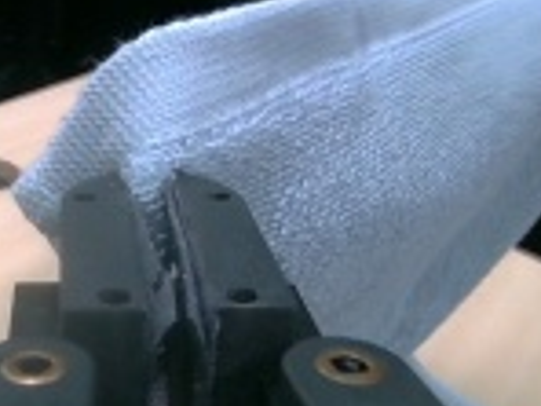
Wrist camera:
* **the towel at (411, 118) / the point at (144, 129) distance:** 8.3 cm
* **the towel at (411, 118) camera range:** 19.6 cm
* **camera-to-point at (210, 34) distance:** 15.1 cm
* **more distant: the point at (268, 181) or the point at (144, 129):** the point at (268, 181)
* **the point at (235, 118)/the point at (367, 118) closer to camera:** the point at (235, 118)
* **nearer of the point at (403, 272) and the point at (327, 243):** the point at (327, 243)
